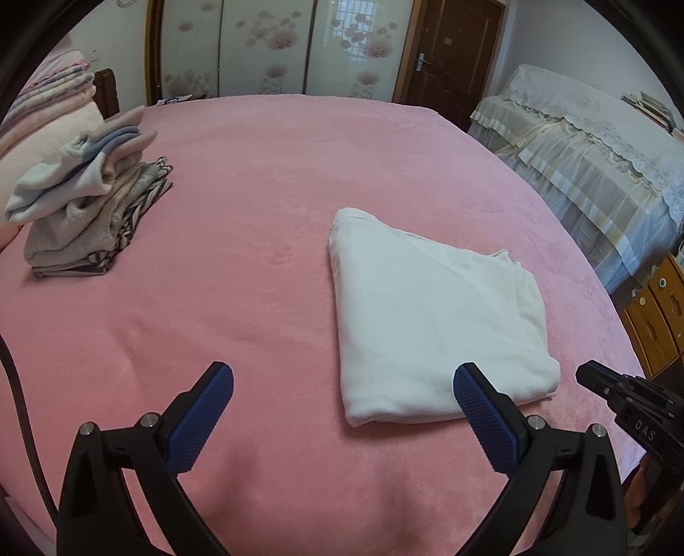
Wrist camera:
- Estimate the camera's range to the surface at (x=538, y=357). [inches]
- Looks like 7.9 in.
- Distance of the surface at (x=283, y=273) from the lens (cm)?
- The depth is 27.1 cm.
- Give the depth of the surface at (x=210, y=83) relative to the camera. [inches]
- The camera is 55.5 in from the surface at (x=210, y=83).
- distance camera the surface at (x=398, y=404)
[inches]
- That's 6.2 in.
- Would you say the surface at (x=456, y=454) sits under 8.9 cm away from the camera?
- No.
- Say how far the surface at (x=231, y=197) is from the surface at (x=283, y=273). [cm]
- Close to 19.4 cm.
